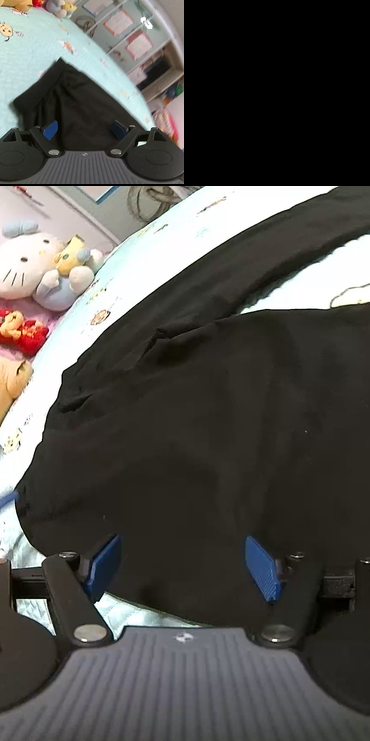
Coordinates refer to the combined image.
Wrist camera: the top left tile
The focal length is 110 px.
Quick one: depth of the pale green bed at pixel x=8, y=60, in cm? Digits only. 18.8
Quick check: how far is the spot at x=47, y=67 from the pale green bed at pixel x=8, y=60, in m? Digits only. 0.123
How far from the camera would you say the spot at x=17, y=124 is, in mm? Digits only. 137
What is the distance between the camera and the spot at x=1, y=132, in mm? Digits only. 106
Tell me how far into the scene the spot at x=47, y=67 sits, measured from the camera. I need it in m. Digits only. 0.292
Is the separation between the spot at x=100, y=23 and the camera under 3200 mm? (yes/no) yes
